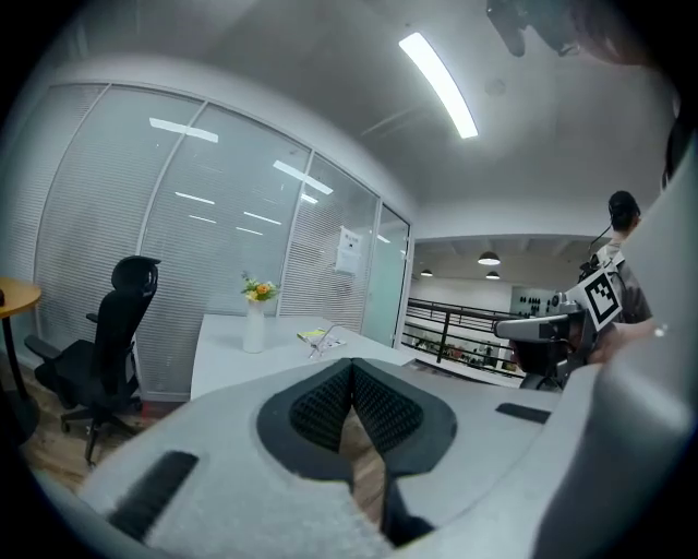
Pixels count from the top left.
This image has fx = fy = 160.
Query: Report the depth value at pixel (466, 300). Report lengths in m.
Result: The camera is 5.7 metres from pixel (466, 300).
Query: Kindly provide the distance between pixel (337, 188) and pixel (413, 161). Report lengths in m.
Result: Best guess: 1.9 metres.
Query: Find the depth of pixel (252, 157). Report lengths in m.
Result: Roughly 1.1 metres from the viewpoint.
Query: What's the depth to pixel (273, 214) (m)?
Result: Its depth is about 1.2 metres.
Query: Depth estimate for pixel (409, 142), please. Report lengths in m.
Result: Pixel (409, 142) sits about 2.1 metres away.
